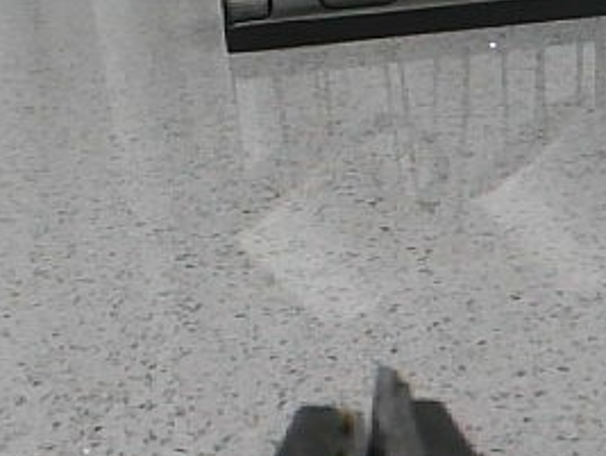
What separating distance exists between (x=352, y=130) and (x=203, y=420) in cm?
20.8

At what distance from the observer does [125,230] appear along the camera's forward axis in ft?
1.28

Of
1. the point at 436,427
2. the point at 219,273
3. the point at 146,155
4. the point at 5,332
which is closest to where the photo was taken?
the point at 436,427

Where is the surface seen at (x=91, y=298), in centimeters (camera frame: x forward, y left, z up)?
(34.5, 6.4, -2.1)

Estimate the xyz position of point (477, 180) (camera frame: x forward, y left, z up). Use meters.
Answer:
(0.402, -0.064, 0.017)

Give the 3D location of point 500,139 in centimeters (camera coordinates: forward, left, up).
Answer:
(43.8, -7.8, 3.5)

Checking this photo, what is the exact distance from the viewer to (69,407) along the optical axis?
0.29m

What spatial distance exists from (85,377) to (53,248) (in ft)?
0.29

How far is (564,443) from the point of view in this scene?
25.4cm

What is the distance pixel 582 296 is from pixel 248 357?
97mm

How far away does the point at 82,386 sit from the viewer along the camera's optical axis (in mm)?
298

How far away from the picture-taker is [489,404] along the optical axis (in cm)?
27.0

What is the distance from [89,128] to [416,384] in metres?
0.26

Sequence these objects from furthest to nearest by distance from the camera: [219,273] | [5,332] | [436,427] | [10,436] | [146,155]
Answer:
[146,155] → [219,273] → [5,332] → [10,436] → [436,427]

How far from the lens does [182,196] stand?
414 mm

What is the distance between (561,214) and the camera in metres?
0.37

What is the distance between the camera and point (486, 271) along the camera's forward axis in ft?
1.10

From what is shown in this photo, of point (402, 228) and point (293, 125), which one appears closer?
point (402, 228)

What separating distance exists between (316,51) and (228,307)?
0.28 m

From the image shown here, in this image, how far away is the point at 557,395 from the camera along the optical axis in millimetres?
271

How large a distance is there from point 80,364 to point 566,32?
1.163 ft

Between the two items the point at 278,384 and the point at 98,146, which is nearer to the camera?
the point at 278,384
